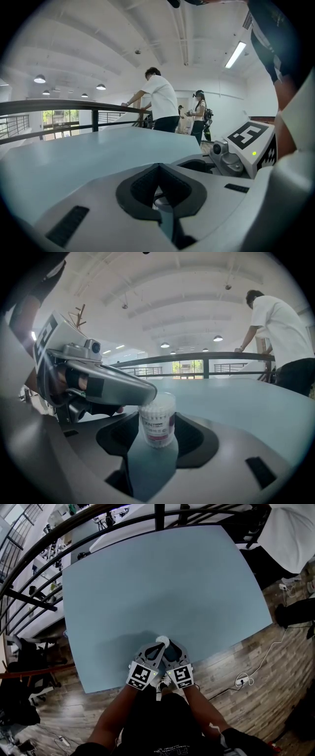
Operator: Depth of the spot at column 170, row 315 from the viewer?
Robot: Roughly 10.6 ft from the viewpoint.
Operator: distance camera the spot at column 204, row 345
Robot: Close to 17.2 ft.
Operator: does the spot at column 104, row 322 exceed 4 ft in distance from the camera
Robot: yes
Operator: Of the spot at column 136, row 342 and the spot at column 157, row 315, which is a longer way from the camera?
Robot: The more distant is the spot at column 136, row 342.
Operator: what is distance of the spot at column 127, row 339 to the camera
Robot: The camera is 12.7 ft from the spot at column 127, row 339.
